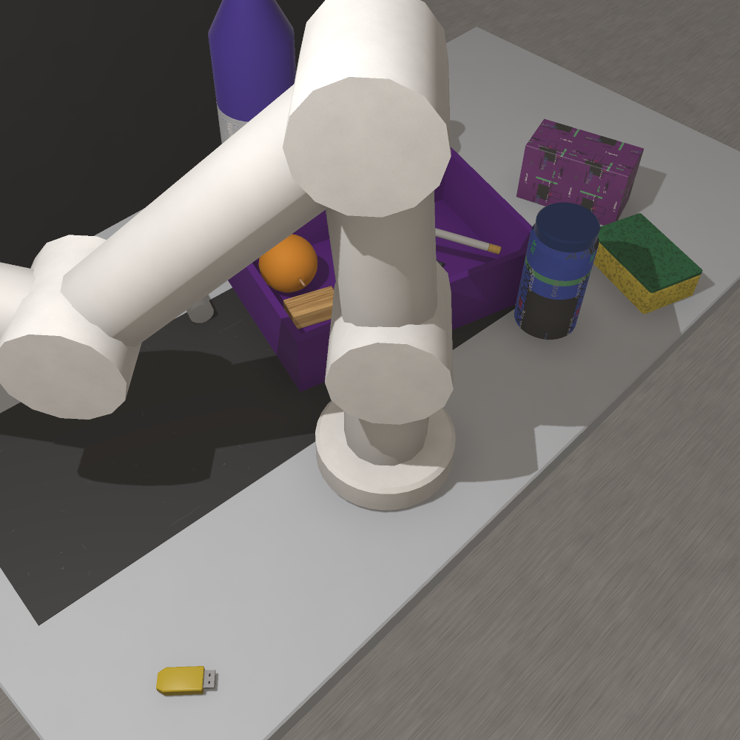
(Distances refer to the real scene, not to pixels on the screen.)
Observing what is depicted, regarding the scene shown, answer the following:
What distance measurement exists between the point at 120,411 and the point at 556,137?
60.3cm

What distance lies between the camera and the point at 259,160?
564mm

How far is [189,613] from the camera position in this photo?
2.446ft

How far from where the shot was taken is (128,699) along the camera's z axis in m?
0.697

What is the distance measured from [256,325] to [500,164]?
41.8 centimetres

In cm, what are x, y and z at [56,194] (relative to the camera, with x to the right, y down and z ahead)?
(-43.4, -24.3, 122.9)

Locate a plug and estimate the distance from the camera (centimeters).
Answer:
(185, 680), 69.8 centimeters

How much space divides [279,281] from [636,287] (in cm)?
39.2

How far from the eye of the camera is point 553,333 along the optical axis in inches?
37.14

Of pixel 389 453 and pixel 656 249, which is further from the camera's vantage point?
pixel 656 249

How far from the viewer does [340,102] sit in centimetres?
50.5

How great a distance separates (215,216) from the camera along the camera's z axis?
23.15 inches

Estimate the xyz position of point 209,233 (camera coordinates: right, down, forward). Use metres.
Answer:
(-0.108, -0.091, 0.595)

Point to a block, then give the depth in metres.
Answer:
(310,307), 0.947 metres

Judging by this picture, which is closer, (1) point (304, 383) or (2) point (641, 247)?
(1) point (304, 383)

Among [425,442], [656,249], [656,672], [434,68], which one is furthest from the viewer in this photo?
[656,672]

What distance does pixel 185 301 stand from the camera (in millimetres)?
644

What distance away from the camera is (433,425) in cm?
83.5

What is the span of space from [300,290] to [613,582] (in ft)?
2.544
